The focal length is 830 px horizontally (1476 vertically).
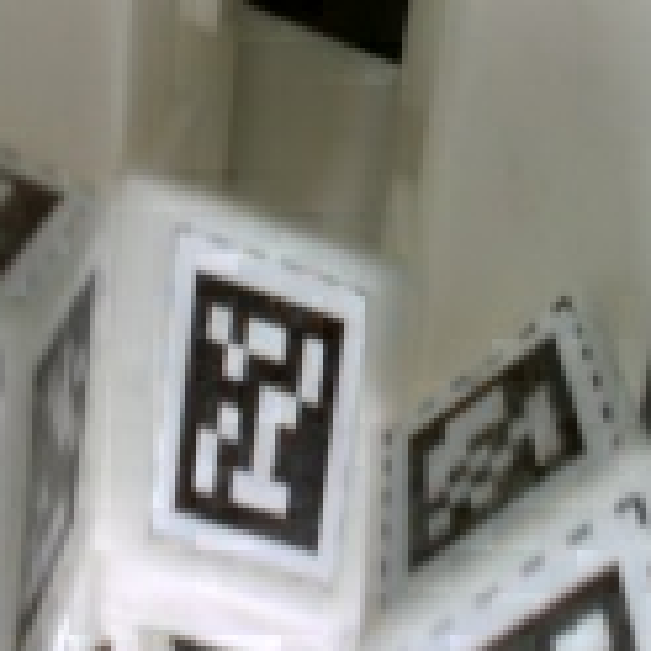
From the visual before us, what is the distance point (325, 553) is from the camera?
115 mm

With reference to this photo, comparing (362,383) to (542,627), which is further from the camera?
(362,383)

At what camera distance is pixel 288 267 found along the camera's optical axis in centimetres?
10.8

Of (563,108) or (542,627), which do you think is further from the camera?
(563,108)

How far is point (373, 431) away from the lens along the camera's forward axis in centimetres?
11.2

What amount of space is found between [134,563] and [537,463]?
0.194 feet

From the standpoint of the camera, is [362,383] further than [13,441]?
Yes

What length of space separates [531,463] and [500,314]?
24mm

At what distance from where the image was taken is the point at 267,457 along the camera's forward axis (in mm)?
113

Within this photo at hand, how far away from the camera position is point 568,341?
9.5 centimetres

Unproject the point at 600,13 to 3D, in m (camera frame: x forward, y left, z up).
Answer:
(0.099, -0.034, 0.022)

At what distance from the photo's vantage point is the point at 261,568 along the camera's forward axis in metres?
0.116

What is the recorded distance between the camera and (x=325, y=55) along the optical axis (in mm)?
197

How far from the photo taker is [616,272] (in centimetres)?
10.5

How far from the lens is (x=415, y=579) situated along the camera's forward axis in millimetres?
84

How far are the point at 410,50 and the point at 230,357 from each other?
9.0 centimetres

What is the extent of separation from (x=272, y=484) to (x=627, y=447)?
0.170 feet

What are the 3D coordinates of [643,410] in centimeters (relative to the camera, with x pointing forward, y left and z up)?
(21.4, -8.4, -1.3)

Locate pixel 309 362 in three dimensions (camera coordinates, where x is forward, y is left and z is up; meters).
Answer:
(0.110, 0.002, -0.003)
